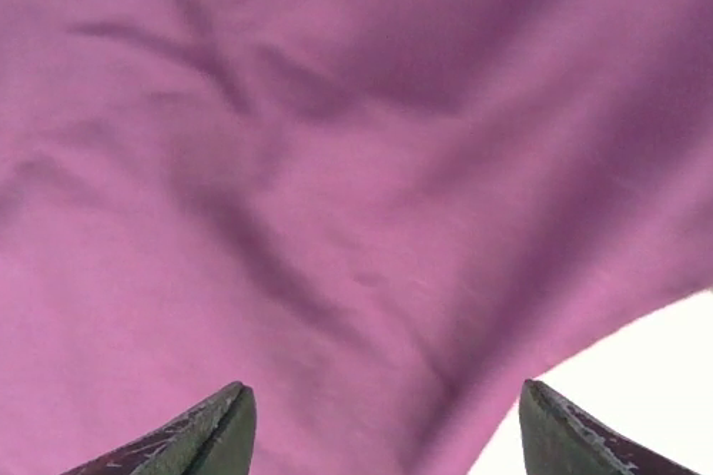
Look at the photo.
[request] Determine the axial distance between the fingertips and the purple cloth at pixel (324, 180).
A) 2.3 centimetres
B) 7.5 centimetres
C) 13.5 centimetres
D) 4.2 centimetres
[reply] C)
[request] does the tool need to go right to center on the purple cloth
A) Yes
B) No
[reply] B)
